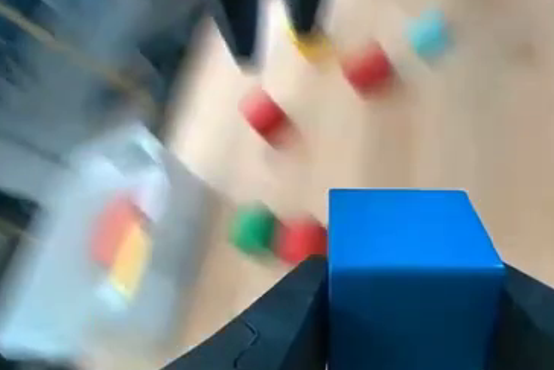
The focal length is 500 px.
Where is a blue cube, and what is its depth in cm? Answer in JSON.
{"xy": [411, 285], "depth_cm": 8.5}
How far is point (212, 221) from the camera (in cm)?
46.7
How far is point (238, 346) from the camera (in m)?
0.066
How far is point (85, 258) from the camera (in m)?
0.496
